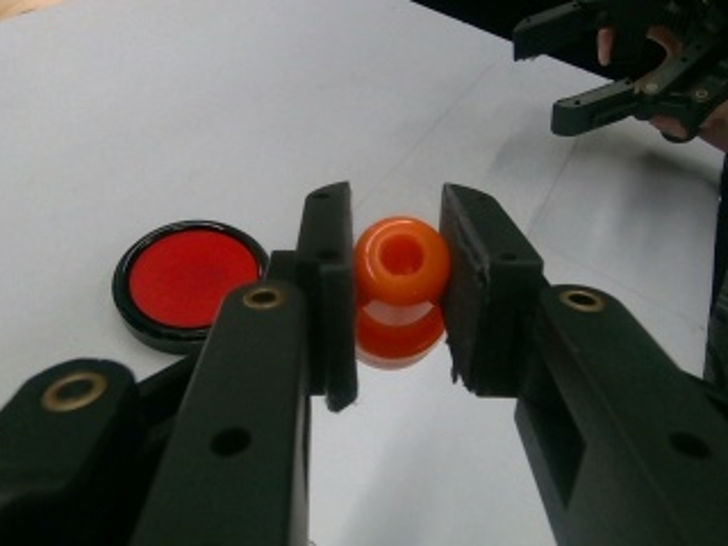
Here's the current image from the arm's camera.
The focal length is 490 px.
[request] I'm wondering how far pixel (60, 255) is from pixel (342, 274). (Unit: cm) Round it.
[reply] 20cm
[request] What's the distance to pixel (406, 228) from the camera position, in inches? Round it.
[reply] 4in
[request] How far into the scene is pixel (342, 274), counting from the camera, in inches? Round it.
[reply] 3in
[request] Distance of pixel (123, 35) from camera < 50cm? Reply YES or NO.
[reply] YES
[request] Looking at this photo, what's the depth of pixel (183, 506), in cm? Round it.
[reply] 4cm
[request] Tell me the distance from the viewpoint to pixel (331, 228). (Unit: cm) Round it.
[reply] 9cm
